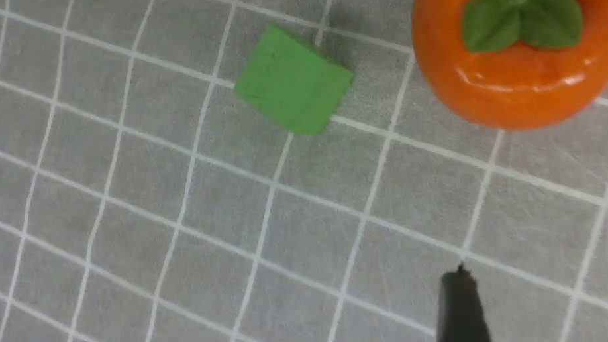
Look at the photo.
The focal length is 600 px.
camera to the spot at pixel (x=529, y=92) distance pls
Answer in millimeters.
roughly 210 mm

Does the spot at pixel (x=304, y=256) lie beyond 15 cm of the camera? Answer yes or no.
yes

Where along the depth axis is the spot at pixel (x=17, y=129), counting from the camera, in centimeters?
roughly 36.7 cm

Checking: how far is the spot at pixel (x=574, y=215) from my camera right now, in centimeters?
roughly 24.9 cm

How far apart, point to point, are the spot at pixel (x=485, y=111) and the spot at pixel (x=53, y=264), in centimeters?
roughly 26.2 cm

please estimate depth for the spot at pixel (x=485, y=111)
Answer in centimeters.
roughly 22.2 cm

